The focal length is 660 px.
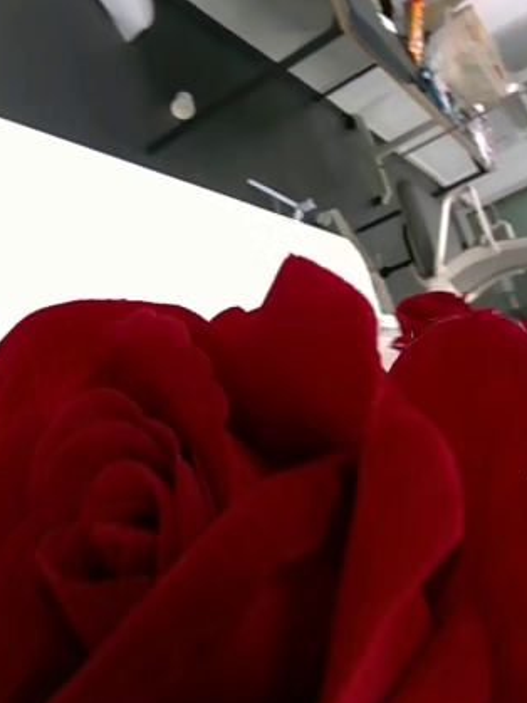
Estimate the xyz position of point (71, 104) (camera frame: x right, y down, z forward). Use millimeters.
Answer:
(-509, -656, 1718)

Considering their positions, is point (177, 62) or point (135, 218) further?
point (177, 62)

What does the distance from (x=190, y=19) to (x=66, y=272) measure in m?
2.347

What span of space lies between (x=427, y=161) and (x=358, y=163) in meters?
0.765

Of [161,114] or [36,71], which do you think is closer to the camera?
[36,71]

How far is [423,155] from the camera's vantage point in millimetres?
4062

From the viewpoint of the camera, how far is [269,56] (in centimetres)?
293.2

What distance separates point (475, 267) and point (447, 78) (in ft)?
2.564

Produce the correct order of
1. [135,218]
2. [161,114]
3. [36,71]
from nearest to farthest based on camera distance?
[135,218] < [36,71] < [161,114]

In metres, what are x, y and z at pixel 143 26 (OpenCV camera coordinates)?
(-0.379, -1.029, 2.027)

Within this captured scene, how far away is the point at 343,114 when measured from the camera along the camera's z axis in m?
3.695

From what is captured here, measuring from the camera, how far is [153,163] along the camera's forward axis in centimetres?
194.7

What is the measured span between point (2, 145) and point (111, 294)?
0.437ft

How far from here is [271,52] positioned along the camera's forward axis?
288.3 cm

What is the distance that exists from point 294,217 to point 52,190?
2.245 m

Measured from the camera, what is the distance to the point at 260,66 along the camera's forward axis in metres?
2.889

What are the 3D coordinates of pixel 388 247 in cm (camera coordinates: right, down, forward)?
(63.8, -53.4, 333.6)

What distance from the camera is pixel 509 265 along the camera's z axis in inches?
96.46

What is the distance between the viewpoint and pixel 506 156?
414.2cm

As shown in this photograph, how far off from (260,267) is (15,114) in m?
1.103

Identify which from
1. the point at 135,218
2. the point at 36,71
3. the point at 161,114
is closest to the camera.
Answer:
the point at 135,218

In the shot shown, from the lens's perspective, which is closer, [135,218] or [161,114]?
[135,218]

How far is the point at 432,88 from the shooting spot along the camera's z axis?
2.273m
